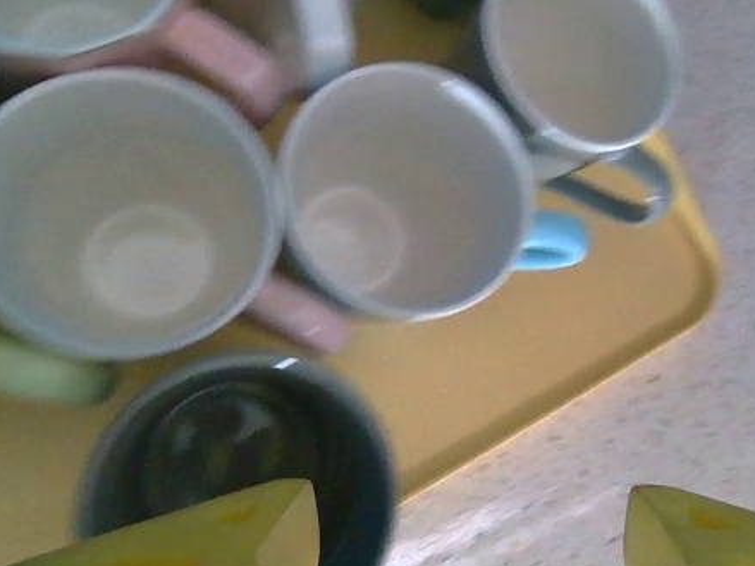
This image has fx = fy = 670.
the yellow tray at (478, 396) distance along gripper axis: 7 in
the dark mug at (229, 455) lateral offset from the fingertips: left 4 in
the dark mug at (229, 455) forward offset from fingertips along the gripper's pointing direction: 5 in
